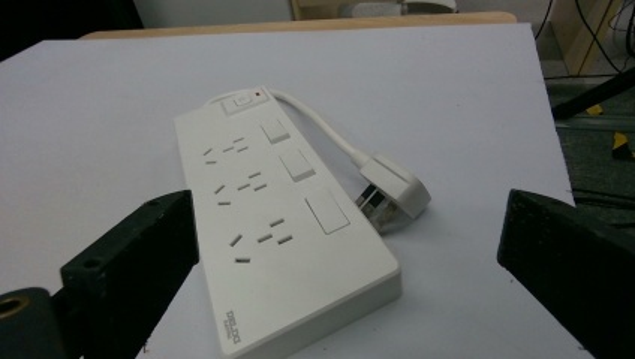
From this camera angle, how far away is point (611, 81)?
1.030m

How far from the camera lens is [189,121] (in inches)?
10.51

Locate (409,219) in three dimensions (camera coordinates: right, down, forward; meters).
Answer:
(0.055, 0.024, 0.193)

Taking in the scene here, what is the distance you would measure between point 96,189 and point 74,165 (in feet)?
0.182

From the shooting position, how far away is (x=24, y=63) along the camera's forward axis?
54.6 centimetres

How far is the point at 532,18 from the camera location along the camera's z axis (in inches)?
63.67

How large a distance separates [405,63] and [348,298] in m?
0.262

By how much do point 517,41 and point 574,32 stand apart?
1372mm

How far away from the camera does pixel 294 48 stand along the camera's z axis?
0.398 meters

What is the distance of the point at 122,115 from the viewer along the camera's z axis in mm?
346

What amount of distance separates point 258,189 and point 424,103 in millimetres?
163

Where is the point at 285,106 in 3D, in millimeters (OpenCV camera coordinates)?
(-30, -68, 305)

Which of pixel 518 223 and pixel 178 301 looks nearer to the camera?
pixel 518 223

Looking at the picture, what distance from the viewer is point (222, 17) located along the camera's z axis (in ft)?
4.934

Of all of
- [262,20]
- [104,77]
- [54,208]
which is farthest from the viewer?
[262,20]

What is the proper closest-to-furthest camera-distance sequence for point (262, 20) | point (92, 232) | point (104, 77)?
point (92, 232) < point (104, 77) < point (262, 20)

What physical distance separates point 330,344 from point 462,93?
0.745ft

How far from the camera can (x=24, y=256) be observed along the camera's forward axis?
0.726ft

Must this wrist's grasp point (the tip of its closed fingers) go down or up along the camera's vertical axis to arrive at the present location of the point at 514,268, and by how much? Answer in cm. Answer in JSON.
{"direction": "down", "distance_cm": 1.7}

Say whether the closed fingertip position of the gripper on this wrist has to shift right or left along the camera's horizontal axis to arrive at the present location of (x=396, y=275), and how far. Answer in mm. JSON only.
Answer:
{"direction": "right", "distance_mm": 27}

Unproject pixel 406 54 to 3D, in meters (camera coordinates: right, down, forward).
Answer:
(0.094, -0.131, 0.340)

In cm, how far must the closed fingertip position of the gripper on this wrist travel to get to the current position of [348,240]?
5.3

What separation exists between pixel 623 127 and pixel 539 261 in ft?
4.569

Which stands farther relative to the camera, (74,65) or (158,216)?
(74,65)

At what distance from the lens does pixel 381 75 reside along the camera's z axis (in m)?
0.319

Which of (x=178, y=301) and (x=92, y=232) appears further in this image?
(x=92, y=232)

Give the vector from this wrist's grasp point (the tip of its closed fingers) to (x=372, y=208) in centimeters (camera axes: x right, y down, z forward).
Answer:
(2.5, 1.1, 8.5)
